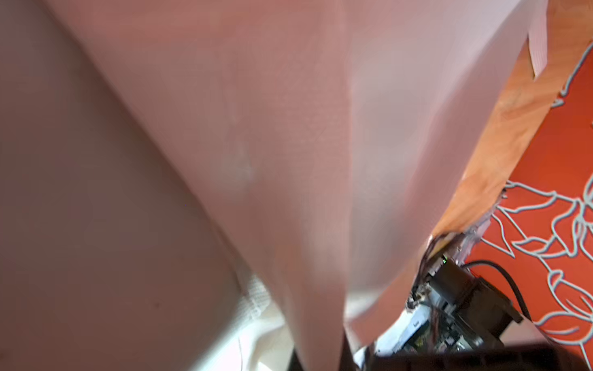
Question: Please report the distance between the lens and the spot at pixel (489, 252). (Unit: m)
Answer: Around 0.730 m.

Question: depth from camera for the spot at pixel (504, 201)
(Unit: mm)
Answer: Somewhere near 659 mm.

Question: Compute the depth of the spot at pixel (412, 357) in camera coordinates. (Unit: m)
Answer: About 0.117 m from the camera.

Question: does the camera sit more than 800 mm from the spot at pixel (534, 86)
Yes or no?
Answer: no

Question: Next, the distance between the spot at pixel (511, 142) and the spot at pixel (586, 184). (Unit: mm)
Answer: I get 276 mm.

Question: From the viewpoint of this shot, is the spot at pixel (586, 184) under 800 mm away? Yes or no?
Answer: yes

